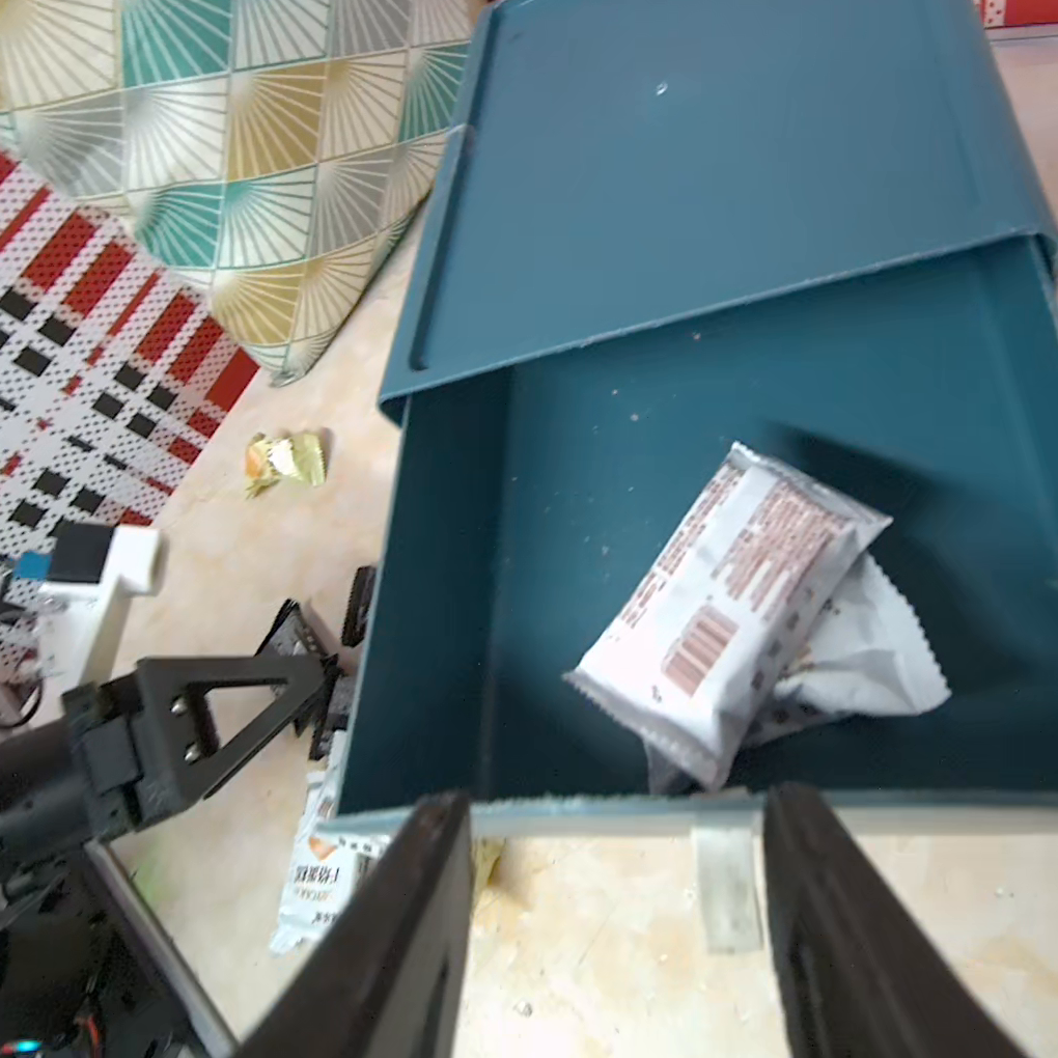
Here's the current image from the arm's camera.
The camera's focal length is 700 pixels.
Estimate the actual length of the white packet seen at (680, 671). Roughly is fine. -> ~0.08m.
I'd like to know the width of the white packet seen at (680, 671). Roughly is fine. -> ~0.04m.
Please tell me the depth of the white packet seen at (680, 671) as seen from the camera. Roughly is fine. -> ~0.18m.
